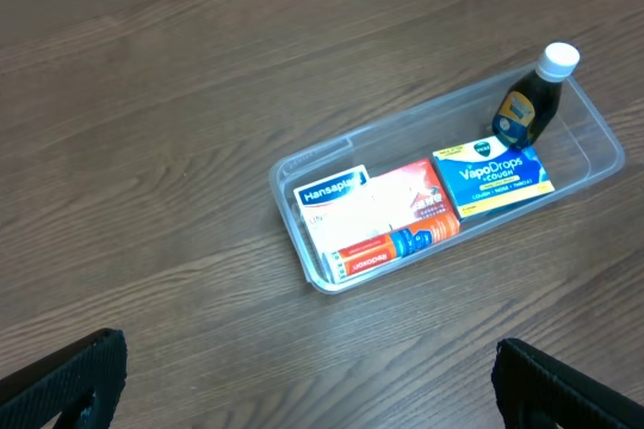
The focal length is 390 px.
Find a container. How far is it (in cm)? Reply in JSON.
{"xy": [577, 147], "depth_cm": 39.5}
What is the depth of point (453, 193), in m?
0.42
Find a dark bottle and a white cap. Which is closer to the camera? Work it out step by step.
Dark bottle: at (527, 109), depth ≈ 38.4 cm
White cap: at (559, 58), depth ≈ 34.0 cm
Comparison: 34.0 < 38.4
Closer to the camera: white cap
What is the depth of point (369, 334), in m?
0.41
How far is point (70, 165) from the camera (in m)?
0.47
